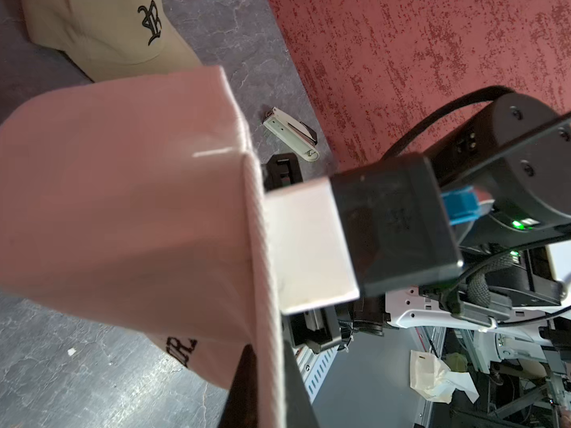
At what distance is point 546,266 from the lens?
23.9cm

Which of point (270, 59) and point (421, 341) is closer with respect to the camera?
point (270, 59)

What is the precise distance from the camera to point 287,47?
65.6 centimetres

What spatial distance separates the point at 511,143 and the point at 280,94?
54.1 cm

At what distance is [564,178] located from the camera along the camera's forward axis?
137 millimetres

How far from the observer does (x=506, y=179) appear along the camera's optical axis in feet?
0.418

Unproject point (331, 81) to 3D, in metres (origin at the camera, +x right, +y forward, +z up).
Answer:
(0.116, 0.687, 0.319)

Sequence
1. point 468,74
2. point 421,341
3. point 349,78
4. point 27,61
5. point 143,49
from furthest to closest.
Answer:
point 421,341
point 349,78
point 468,74
point 143,49
point 27,61

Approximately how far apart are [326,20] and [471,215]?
2.156 ft

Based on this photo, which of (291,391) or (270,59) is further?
(270,59)

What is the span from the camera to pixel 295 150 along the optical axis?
0.609m

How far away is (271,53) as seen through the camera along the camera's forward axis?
60.9cm

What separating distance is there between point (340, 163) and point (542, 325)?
1.722 ft

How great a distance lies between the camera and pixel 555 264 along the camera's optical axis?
240 mm

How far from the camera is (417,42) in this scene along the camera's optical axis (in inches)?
22.05

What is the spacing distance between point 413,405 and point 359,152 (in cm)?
67.6

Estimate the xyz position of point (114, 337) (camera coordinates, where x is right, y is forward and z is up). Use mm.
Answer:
(-203, 310, -137)
